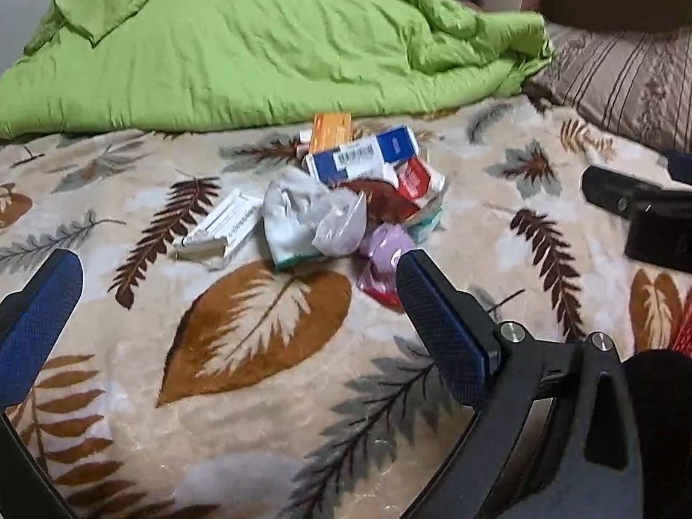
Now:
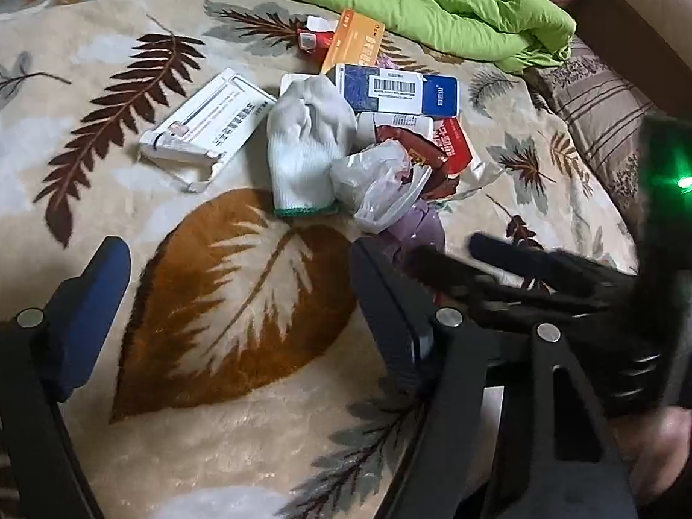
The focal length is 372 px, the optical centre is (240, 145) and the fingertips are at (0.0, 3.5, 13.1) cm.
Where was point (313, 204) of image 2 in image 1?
[300, 253]
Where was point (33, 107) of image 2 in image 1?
[102, 241]
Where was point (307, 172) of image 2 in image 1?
[297, 236]
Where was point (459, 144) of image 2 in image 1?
[421, 173]
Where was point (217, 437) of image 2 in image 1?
[236, 414]
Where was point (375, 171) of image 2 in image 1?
[325, 211]
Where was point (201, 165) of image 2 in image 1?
[217, 250]
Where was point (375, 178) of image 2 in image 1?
[324, 216]
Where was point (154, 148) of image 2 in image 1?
[182, 245]
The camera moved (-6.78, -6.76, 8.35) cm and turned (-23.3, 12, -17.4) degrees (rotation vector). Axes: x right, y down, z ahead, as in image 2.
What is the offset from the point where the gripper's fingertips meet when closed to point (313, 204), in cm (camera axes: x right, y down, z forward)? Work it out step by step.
Match in image 1: (300, 253)
Lens distortion: small
With the camera's turn undone = (300, 253) rotated by (23.3, -12, 17.4) degrees = (210, 101)
Disparity in x = 210 - 313 = -103 px
Pixels from centre = 210 - 240 = -30 px
Depth = (focal length × move right - pixels from centre × move ahead) / disparity = (372 × (-6.78) - (-30) × 8.35) / (-103) = (-2522.16 - (-250.5)) / (-103) = -2271.66 / (-103) = 22.1 cm
Right of the camera = (x - centre x) × depth / focal length = (313 - 240) × 22.1 / 372 = 4.3 cm
Down from the camera = (y - centre y) × depth / focal length = (204 - 145) × 22.1 / 372 = 3.5 cm
Offset = (right, down, depth) - fingertips = (4.3, 3.5, 22.1) - (0.0, 3.5, 13.1) = (4.3, 0.0, 9.0) cm
Between the fingers? no
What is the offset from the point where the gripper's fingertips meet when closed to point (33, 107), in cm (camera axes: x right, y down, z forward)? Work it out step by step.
Match in image 1: (102, 241)
Lens distortion: too large to triangulate
Estimated depth ≈ 22.1 cm
Right of the camera ≈ -13.9 cm
Down from the camera ≈ -2.5 cm
Offset = (right, down, depth) - fingertips = (-13.9, -2.5, 22.1) - (0.0, 3.5, 13.1) = (-13.9, -6.0, 9.0) cm
Between the fingers? no
